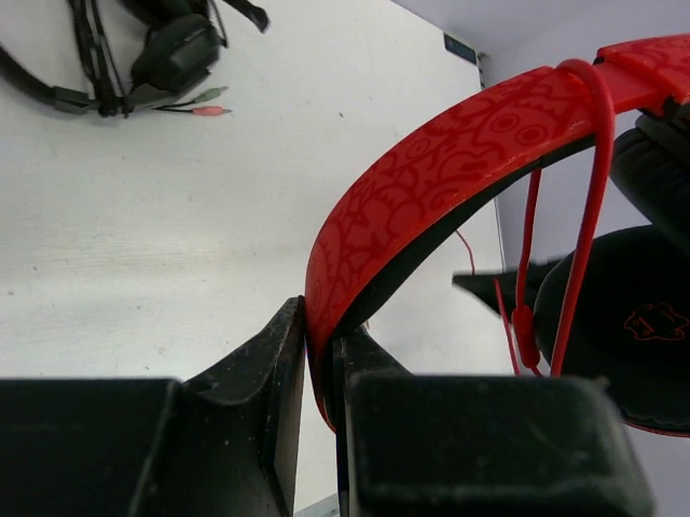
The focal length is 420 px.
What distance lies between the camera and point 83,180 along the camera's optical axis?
14.42 inches

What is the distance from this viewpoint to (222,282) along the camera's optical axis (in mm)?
441

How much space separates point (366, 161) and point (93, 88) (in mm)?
343

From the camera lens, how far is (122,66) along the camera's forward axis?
395mm

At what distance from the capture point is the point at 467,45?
32.66 inches

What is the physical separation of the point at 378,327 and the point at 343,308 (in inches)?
19.35

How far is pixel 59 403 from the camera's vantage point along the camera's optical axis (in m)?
0.035

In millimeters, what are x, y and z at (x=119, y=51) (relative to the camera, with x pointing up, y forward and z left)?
(200, 395, 206)

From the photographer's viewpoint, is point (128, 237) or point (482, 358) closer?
point (128, 237)

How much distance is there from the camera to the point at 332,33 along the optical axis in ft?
1.910

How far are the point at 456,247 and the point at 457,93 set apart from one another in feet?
0.964

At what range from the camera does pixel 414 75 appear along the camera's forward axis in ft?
2.288

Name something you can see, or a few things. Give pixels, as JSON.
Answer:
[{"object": "red band", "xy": [431, 194]}]

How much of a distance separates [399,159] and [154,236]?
0.355 m

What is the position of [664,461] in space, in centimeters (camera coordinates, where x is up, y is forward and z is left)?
(-33.0, 69.3, -54.2)

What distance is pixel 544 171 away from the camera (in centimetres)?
82.1

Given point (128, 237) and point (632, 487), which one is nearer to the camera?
point (632, 487)

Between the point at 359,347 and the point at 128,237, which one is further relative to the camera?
the point at 128,237
